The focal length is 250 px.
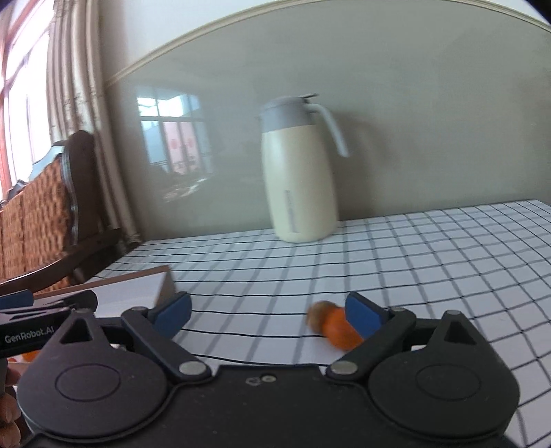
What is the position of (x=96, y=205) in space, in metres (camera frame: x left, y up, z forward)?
(0.535, 0.089, 0.657)

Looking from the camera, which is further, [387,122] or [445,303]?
[387,122]

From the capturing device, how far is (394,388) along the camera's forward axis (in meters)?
0.05

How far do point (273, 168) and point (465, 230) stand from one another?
38.1 cm

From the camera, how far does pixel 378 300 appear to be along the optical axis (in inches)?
10.85

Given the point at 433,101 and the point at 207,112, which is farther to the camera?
the point at 207,112

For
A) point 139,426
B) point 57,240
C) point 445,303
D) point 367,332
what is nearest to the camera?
point 139,426

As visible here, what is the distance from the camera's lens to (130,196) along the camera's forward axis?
0.73 meters

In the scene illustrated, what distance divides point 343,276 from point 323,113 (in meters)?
0.28

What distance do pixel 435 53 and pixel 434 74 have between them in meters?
0.06

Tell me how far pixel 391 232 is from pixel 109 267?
25.62 inches

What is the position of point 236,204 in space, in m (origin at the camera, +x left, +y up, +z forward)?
(0.086, 0.075, 0.645)

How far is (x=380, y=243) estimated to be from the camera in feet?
1.35

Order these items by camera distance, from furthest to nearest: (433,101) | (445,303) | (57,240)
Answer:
1. (57,240)
2. (433,101)
3. (445,303)

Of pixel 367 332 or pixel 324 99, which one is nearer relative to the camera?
pixel 367 332

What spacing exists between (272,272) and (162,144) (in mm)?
501

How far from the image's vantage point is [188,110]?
0.59 meters

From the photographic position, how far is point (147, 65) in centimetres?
57.5

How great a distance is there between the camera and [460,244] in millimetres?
337

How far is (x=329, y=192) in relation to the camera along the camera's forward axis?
18.62 inches

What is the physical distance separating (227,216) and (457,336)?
2.054 feet

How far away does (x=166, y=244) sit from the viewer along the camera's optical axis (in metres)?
0.66

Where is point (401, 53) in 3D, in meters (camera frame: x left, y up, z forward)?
(-0.295, 0.408, 0.417)
